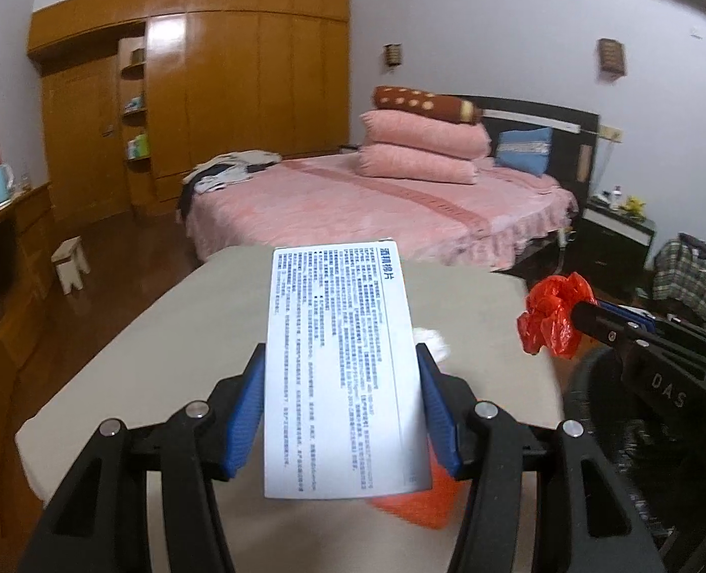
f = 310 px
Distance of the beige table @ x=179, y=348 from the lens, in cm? Around 35 cm.
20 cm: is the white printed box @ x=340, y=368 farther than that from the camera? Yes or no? No.
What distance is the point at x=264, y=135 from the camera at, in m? Around 2.93 m.
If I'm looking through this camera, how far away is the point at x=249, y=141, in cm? Around 286 cm.
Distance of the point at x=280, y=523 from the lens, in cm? Around 18 cm.
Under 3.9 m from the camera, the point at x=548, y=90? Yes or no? Yes.
